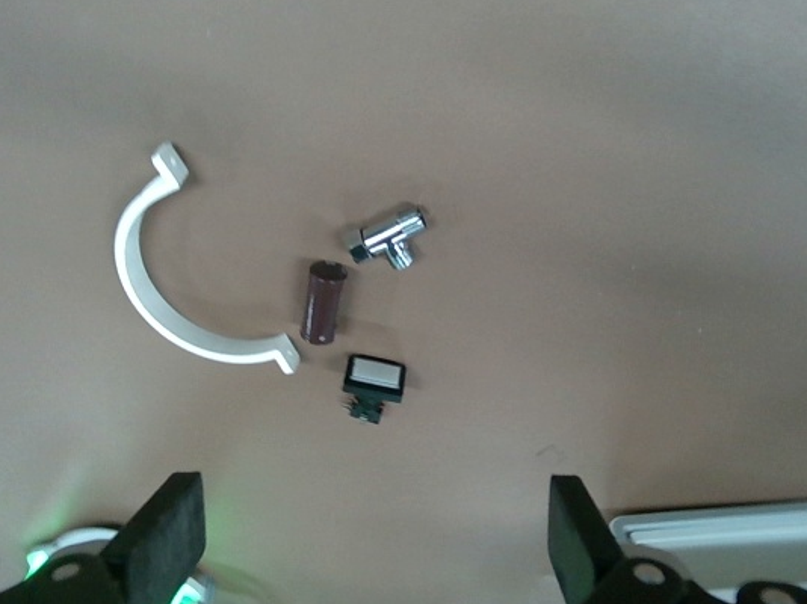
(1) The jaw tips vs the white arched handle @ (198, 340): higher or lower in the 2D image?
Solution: lower
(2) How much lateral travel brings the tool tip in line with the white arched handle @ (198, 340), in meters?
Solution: 0.167 meters to the left
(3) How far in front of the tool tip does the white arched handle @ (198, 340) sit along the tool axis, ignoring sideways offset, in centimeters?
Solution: around 31.8 centimeters
